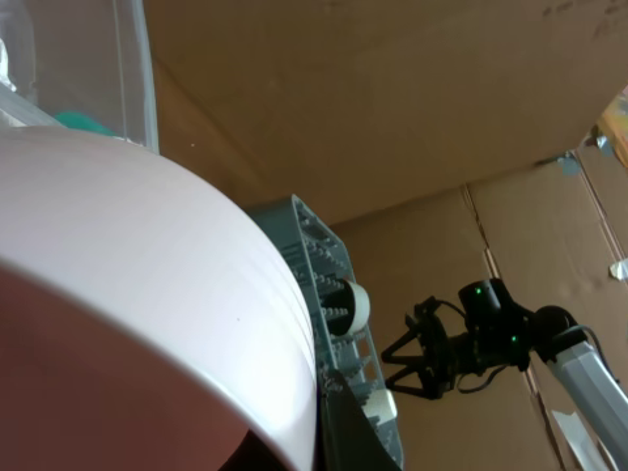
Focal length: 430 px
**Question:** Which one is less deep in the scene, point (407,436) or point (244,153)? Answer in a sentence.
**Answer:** Weighing point (407,436) against point (244,153) for camera distance, the nearer is point (244,153).

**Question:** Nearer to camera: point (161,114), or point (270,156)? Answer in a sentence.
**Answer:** Between point (161,114) and point (270,156), the one that comes first in depth is point (161,114).

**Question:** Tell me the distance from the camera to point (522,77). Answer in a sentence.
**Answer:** The distance from the camera to point (522,77) comes out to 78.5 cm.

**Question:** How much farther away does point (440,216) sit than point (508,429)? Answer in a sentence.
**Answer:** The depth of point (440,216) exceeds that of point (508,429) by 20.5 cm.

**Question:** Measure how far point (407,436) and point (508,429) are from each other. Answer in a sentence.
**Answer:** The direct distance between point (407,436) and point (508,429) works out to 24.3 cm.

